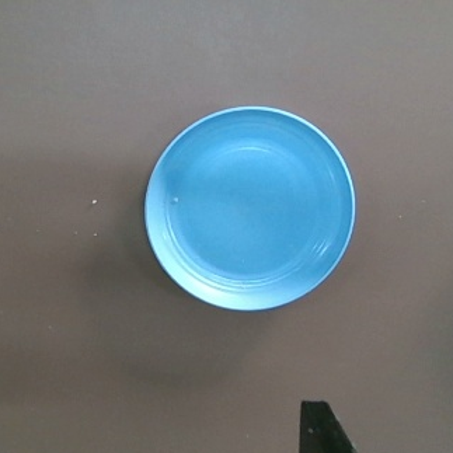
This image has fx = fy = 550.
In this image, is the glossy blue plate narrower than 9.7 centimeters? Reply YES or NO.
NO.
